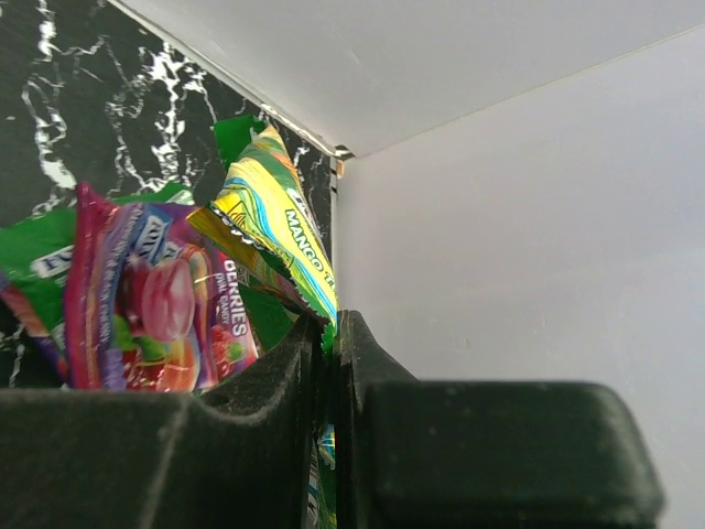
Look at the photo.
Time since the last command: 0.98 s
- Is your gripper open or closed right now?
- The gripper is closed, with its fingers pinched together.
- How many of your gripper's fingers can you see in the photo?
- Two gripper fingers are visible.
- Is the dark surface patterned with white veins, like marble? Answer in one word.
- Yes
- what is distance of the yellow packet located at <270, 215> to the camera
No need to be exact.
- about 125 mm
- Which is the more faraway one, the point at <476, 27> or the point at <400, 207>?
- the point at <400, 207>
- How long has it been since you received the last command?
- 0.98 s
